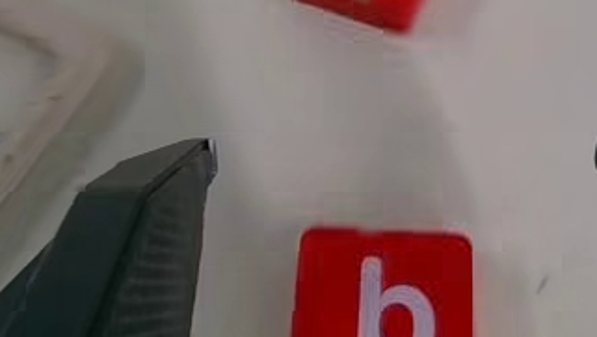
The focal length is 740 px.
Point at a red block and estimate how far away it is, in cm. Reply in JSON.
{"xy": [385, 298], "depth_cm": 13.3}
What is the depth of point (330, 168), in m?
0.152
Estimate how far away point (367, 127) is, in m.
0.157
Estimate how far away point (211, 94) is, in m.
0.160
